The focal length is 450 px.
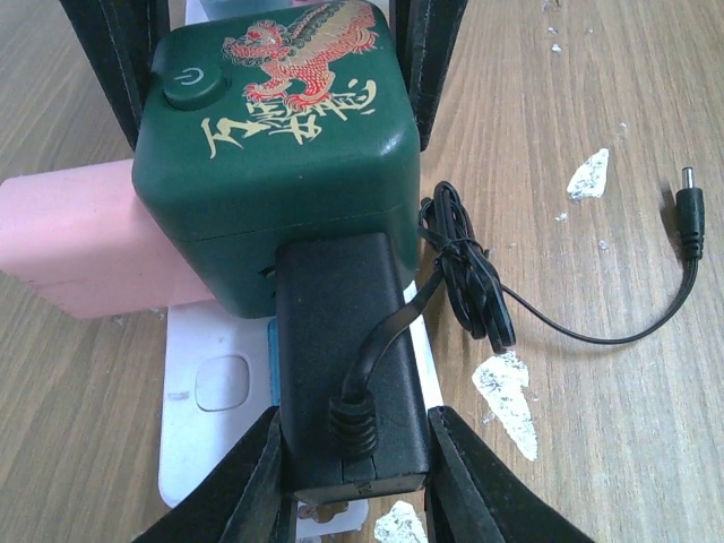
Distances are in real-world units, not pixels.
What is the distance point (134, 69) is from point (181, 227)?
0.036m

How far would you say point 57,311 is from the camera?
18.0 centimetres

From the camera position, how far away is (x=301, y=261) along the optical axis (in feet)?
0.293

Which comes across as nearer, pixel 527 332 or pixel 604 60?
pixel 527 332

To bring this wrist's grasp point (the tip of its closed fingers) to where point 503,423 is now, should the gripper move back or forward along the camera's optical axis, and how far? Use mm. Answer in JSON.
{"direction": "forward", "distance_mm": 45}

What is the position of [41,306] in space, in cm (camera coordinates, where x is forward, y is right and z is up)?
(18.3, -13.3, -1.2)

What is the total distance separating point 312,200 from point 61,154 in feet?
0.668

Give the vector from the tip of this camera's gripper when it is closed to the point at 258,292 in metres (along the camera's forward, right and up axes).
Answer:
(0.012, -0.025, 0.030)

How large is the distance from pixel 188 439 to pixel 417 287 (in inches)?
3.59

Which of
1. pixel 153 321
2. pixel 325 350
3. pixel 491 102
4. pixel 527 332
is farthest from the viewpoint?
pixel 491 102

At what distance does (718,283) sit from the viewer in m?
0.152

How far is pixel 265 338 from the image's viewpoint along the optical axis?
13.2cm

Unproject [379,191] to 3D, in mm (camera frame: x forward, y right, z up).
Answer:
(84, 4, 16)

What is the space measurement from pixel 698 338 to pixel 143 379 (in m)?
0.193

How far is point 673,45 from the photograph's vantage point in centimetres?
20.4

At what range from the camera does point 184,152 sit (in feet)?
0.272

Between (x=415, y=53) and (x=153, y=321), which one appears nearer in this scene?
(x=415, y=53)

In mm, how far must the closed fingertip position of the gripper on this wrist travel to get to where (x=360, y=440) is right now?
27

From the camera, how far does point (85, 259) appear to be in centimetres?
10.4

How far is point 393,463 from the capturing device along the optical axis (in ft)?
0.230

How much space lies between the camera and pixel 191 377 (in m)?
0.128

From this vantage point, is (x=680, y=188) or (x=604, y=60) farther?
(x=604, y=60)

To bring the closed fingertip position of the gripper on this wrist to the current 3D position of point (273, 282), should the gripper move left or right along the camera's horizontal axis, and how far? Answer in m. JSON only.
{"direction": "left", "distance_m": 0.021}

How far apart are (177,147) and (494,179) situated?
5.31 inches

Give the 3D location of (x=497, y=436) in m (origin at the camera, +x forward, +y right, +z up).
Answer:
(0.139, 0.043, -0.050)

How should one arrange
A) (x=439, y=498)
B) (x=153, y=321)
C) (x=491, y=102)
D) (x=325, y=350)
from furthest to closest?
1. (x=491, y=102)
2. (x=153, y=321)
3. (x=325, y=350)
4. (x=439, y=498)
